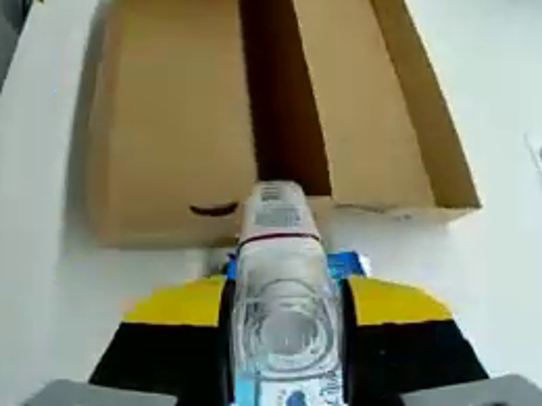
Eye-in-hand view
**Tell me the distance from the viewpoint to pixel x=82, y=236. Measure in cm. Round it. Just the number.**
32

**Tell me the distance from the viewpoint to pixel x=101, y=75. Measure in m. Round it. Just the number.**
0.29

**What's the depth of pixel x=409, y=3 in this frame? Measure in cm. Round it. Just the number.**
51

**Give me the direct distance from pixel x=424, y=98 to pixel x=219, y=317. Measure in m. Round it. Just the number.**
0.37

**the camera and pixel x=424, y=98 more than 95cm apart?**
No.

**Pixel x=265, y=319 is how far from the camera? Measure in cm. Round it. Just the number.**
11

